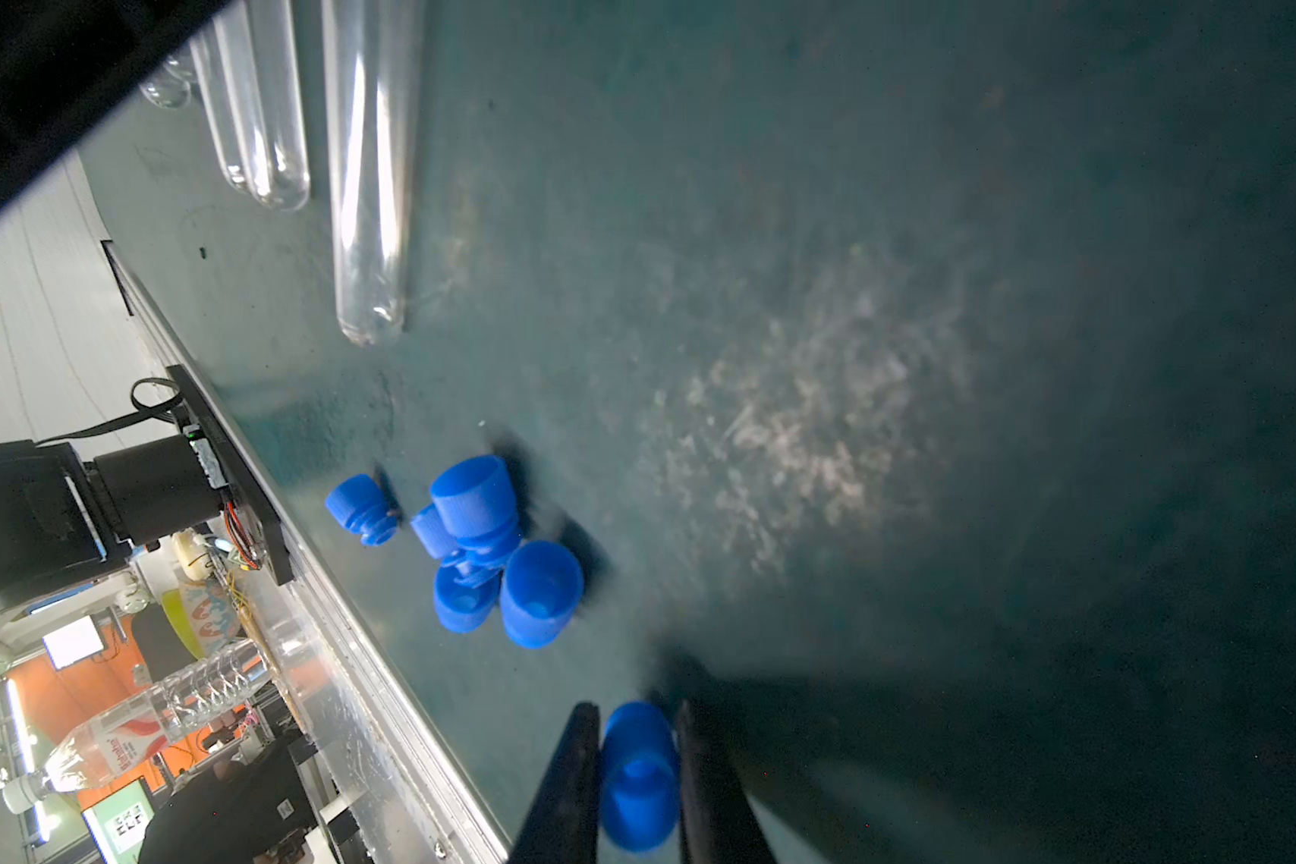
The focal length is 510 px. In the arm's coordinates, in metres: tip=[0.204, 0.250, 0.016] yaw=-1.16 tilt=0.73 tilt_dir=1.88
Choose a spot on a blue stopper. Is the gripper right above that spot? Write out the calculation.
Blue stopper: at (640, 780)
Spot straight below the gripper: (635, 734)
Error right in the image ≈ 0.009 m
Error up in the image ≈ 0.005 m, after correcting for the viewing angle (in raw pixels, the point is below the landing spot)
Image right, in the arm's axes = (cos(yaw), sin(yaw)) = (cos(-1.16), sin(-1.16)) = (0.399, -0.917)
Image up, in the arm's axes = (-sin(yaw), cos(yaw)) = (0.917, 0.399)
Move = error right × image right + error up × image up = 0.009 × (0.399, -0.917) + 0.005 × (0.917, 0.399) = (0.008, -0.006) m
Goal = tip + move = (0.204, 0.250) + (0.008, -0.006) = (0.212, 0.244) m
Length of the move = √(0.008² + (-0.006)²) = 0.010 m
Lined up (within 0.02 m)? 0.010 < 0.02, so yes
